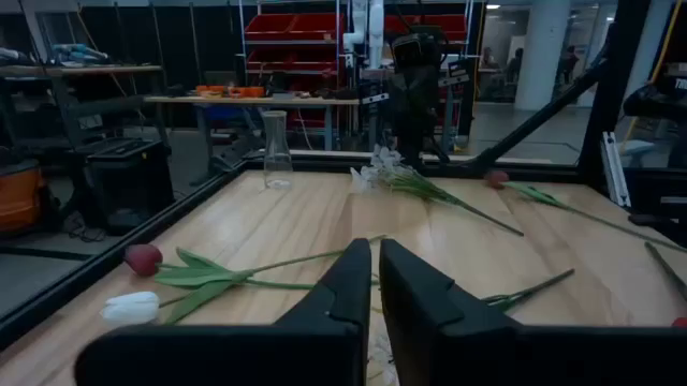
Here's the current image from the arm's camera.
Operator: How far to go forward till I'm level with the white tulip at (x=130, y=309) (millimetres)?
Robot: Still 163 mm.
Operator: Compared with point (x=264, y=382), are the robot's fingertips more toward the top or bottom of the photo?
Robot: The robot's fingertips are closer to the top edge than point (x=264, y=382).
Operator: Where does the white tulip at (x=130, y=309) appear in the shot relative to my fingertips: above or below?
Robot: The white tulip at (x=130, y=309) appears below the fingertips in the shot.
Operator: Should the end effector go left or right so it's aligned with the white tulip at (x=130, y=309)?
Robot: It's left for the white tulip at (x=130, y=309).
